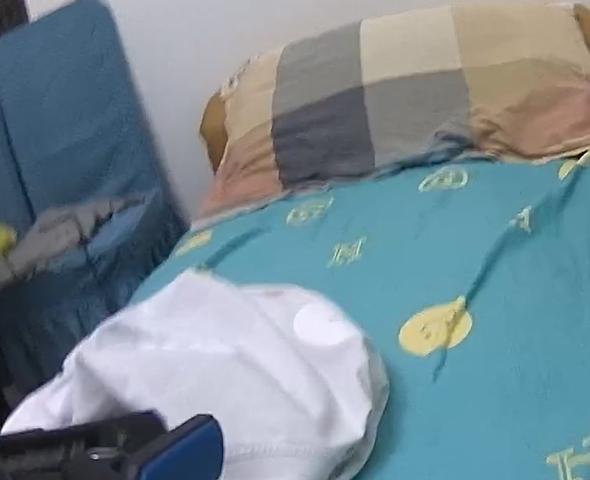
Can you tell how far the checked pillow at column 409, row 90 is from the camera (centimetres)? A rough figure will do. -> 96 centimeters.
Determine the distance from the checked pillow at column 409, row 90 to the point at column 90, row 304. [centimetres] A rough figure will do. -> Estimated: 71 centimeters.
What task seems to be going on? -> Handling white cloth on a bed
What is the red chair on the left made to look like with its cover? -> The chair on the left is blue, not red, and it looks fabric-covered.
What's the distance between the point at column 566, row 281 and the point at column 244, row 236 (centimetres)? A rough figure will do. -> Straight line: 46 centimeters.
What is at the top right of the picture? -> A checked pillow
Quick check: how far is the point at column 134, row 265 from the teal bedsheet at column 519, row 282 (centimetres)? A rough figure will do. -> Close to 78 centimeters.
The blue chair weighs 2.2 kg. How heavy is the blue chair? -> 2.2 kg
